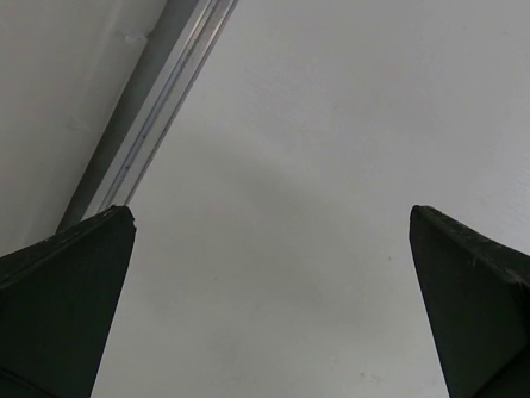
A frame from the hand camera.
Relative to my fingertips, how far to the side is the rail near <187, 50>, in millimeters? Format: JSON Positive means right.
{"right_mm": -72}
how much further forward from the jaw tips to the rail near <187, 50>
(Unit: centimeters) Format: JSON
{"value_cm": 22.7}
